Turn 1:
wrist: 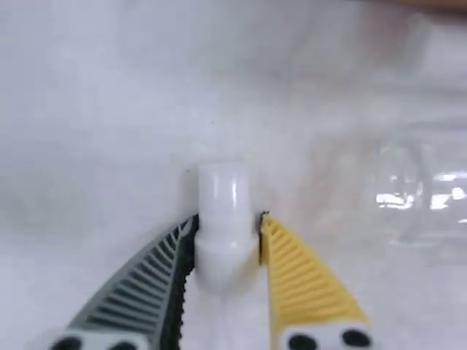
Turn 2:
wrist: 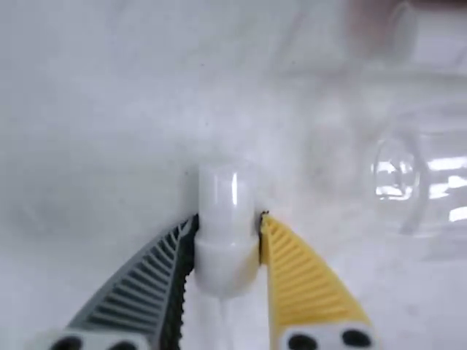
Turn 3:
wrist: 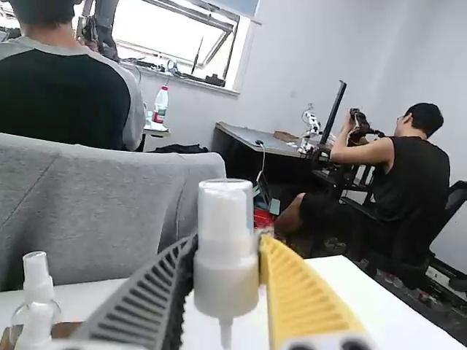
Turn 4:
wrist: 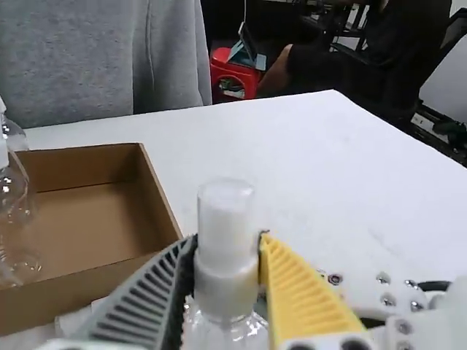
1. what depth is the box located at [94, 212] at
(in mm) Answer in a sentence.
Its depth is about 355 mm.
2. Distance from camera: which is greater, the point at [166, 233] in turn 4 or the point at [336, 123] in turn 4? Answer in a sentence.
The point at [336, 123] in turn 4 sits farther back.
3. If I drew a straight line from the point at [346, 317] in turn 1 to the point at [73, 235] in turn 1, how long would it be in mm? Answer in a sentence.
That's roughly 120 mm.
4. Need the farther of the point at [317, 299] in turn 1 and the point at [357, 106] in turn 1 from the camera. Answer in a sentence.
The farther one is the point at [357, 106] in turn 1.
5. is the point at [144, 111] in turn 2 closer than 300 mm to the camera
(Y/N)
Y
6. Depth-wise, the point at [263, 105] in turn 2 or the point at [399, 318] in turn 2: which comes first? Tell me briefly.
Going with the point at [263, 105] in turn 2.
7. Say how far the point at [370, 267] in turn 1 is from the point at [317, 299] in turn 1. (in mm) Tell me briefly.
Close to 69 mm.
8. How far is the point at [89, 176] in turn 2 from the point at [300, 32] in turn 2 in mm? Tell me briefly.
Around 96 mm.
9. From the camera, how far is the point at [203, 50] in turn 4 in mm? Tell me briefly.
Around 650 mm.
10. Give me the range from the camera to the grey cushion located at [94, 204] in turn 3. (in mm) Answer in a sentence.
It's about 544 mm away.
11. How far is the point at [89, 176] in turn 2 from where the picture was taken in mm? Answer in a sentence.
I'd estimate 131 mm.
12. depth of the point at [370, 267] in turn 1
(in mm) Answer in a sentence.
I'd estimate 149 mm.
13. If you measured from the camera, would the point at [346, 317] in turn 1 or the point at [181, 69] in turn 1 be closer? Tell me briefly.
Should be the point at [346, 317] in turn 1.
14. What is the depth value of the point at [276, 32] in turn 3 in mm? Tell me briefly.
Maybe 2662 mm.
